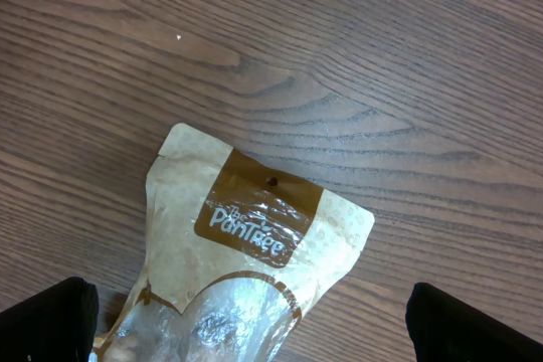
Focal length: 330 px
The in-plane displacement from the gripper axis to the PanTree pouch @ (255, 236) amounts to 0.4 centimeters right and 5.6 centimeters down.
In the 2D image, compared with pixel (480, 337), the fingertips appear higher.
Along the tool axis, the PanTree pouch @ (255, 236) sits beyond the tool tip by 10.8 centimeters.
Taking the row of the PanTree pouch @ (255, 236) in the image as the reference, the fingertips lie below it.
